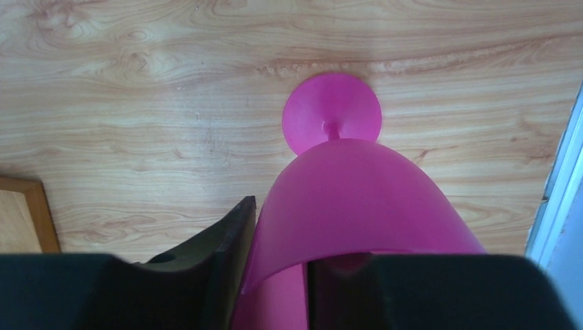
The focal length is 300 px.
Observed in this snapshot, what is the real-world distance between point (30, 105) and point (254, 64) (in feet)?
0.60

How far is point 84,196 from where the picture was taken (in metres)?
0.27

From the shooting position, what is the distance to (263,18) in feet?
0.64

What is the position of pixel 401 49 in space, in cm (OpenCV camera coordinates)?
(7.6, -7.7, 20.0)

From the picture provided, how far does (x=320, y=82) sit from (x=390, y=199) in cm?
13.8

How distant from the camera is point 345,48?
20.2 cm

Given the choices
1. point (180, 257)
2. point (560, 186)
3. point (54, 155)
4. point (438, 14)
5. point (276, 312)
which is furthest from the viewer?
point (560, 186)

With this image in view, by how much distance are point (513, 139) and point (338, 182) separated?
0.660ft

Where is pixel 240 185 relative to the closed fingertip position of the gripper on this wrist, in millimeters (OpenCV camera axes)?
(-36, -1, 106)

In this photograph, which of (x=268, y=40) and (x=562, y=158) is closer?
(x=268, y=40)

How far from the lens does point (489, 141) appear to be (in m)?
0.23

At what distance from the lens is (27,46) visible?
0.696 feet

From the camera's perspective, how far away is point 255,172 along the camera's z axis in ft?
0.82

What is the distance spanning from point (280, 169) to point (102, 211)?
0.18m

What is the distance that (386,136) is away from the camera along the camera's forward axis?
0.23 meters

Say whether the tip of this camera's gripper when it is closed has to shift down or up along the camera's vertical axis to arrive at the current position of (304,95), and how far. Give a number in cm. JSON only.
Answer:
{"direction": "up", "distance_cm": 6.8}

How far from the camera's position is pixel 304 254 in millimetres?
77

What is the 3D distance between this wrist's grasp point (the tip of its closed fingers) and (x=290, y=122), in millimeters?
89

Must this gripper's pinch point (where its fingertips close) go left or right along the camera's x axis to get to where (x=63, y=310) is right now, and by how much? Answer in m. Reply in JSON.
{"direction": "left", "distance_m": 0.017}

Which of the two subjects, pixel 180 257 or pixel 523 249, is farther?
pixel 523 249

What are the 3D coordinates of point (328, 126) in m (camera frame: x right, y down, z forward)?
(0.029, -0.026, 0.212)

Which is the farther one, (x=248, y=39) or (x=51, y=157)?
(x=51, y=157)

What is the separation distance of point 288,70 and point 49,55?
0.575 ft

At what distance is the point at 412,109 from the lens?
21.8cm

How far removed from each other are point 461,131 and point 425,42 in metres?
0.07

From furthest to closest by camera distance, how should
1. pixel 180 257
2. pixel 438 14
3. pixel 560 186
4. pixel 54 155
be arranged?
pixel 560 186, pixel 54 155, pixel 438 14, pixel 180 257

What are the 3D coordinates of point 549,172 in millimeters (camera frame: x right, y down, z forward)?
(210, 7, 236)
